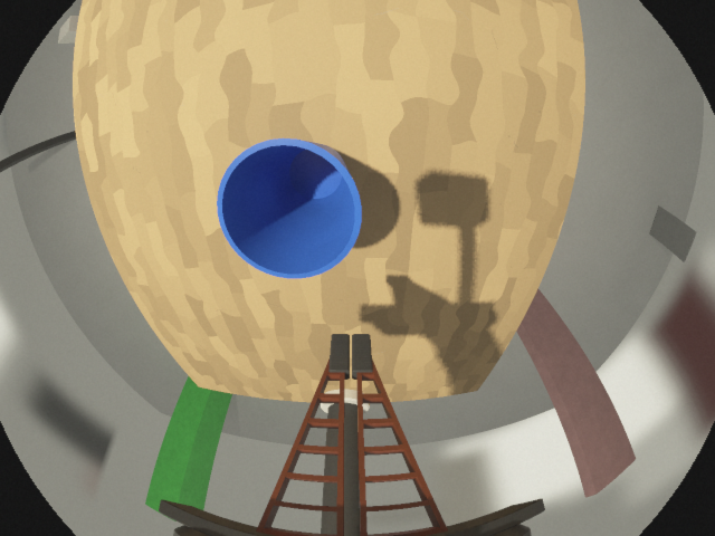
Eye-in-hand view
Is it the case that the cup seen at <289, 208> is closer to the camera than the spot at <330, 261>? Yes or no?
No
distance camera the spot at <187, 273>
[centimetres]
24.1 cm
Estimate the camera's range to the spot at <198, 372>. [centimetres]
37.5 cm
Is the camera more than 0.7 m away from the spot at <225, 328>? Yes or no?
No
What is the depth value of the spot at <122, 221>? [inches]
7.8 in
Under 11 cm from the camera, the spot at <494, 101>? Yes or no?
No
